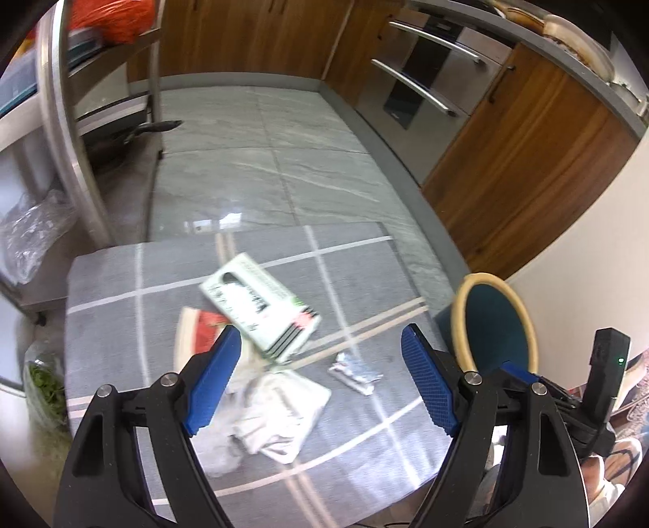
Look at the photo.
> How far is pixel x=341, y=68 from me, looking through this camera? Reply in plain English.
Roughly 106.1 cm.
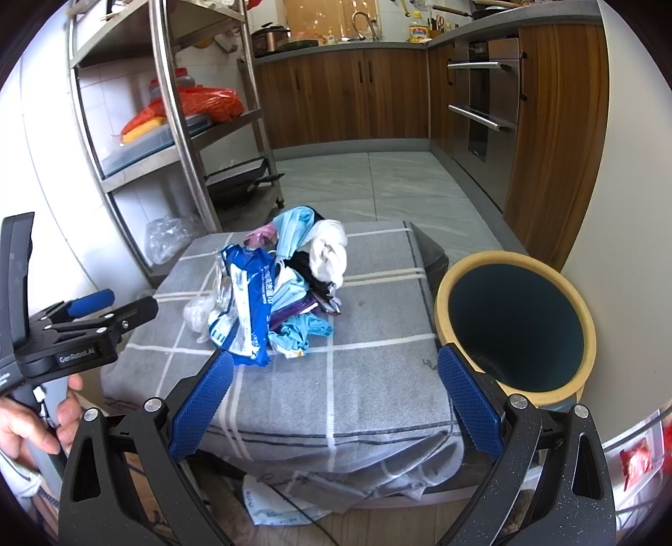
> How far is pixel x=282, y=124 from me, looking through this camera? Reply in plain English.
Roughly 152.1 cm.
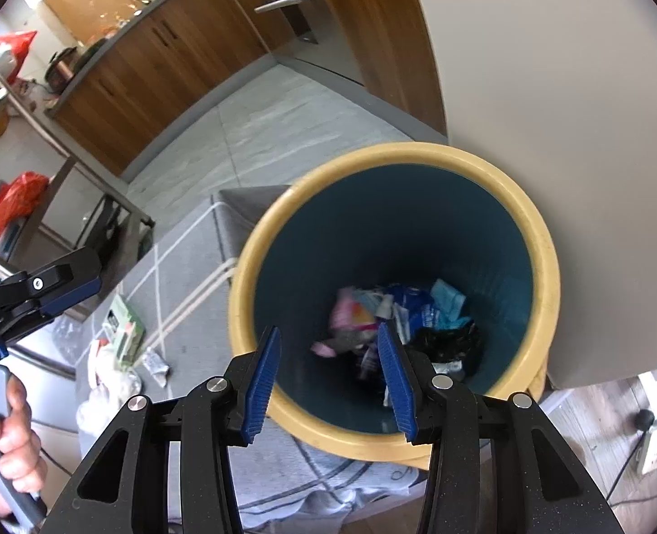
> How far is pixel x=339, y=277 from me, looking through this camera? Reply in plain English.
Roughly 35.6 cm.
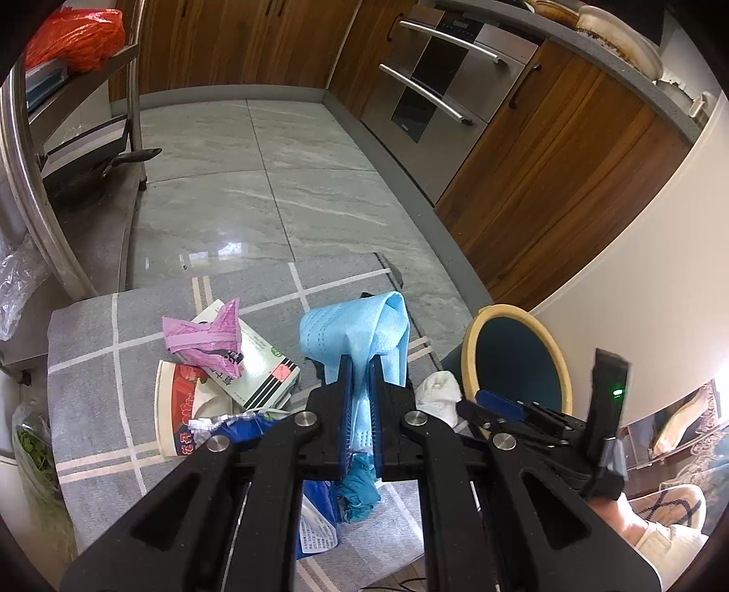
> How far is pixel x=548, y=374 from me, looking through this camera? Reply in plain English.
Roughly 42.5 cm.
